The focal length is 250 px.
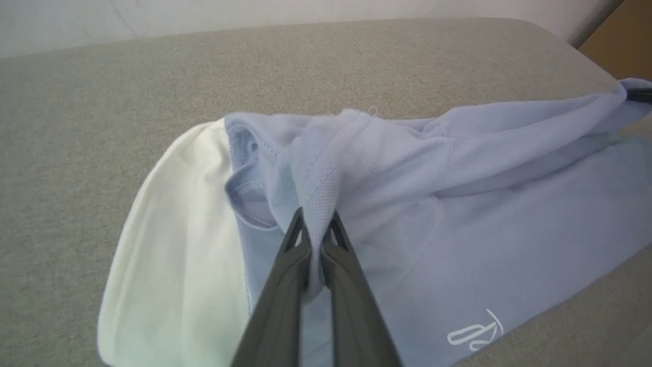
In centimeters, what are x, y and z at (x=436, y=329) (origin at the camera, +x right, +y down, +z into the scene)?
(6.8, 9.1, 14.9)

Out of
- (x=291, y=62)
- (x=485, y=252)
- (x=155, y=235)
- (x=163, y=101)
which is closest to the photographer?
(x=155, y=235)

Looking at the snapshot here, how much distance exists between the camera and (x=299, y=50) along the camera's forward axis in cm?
29.2

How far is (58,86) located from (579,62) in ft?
2.25

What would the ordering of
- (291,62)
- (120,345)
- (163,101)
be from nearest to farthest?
(120,345) → (163,101) → (291,62)

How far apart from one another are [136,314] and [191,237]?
4.8 cm

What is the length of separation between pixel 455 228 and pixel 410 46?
254 mm

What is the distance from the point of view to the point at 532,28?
1.406ft

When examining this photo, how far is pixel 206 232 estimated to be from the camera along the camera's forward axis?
15.9 centimetres

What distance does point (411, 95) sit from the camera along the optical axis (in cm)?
26.2

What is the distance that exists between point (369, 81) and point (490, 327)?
0.769ft

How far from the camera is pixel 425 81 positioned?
0.912 ft

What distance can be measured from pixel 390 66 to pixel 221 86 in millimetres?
189

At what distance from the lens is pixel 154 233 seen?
154 mm

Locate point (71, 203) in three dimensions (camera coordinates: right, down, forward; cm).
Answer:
(-17.2, 1.7, 16.5)

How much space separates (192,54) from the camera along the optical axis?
0.27 metres

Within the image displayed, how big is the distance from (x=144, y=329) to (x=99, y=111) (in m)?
0.19

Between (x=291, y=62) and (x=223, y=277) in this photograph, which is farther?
(x=291, y=62)

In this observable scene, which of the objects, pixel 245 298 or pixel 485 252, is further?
pixel 485 252

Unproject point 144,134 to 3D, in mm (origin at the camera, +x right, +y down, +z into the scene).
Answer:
(-146, -35, 202)

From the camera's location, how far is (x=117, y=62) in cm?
25.8

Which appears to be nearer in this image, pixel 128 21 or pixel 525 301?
pixel 525 301

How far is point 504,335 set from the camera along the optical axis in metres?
0.16
